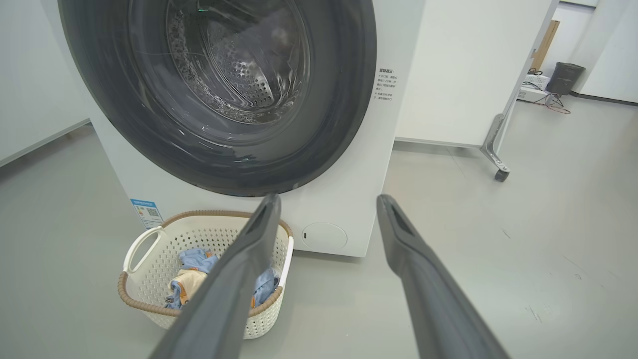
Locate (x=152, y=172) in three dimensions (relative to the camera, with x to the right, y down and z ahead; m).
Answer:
(-0.348, -0.050, 0.513)

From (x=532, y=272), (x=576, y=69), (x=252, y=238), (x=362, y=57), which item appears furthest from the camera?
(x=576, y=69)

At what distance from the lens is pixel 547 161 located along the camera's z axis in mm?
1156

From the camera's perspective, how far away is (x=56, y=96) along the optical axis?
3.097ft

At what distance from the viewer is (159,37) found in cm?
39.0

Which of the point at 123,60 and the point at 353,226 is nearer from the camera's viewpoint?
the point at 123,60

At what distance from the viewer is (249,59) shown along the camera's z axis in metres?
0.407

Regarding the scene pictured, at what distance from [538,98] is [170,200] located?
282.9cm

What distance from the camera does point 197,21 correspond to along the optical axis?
15.00 inches

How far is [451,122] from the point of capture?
40.84 inches

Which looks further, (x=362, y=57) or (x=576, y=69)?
(x=576, y=69)

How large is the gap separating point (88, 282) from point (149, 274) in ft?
0.716

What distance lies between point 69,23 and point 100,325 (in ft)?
1.779

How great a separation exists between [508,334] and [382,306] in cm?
27.1

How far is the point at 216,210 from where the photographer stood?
55.4 centimetres

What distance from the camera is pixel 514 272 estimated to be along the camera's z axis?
63.0 cm

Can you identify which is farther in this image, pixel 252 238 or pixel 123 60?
pixel 123 60

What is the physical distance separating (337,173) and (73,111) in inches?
49.75

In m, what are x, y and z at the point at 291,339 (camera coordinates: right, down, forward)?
(-0.051, 0.284, 0.479)

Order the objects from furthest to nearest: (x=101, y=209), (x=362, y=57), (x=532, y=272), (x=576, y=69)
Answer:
(x=576, y=69)
(x=101, y=209)
(x=532, y=272)
(x=362, y=57)

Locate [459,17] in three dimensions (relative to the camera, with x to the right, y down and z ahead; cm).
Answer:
(49.0, -61.5, 82.3)

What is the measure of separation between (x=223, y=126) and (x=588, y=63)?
3.553 m

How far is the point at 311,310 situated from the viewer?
52.9cm
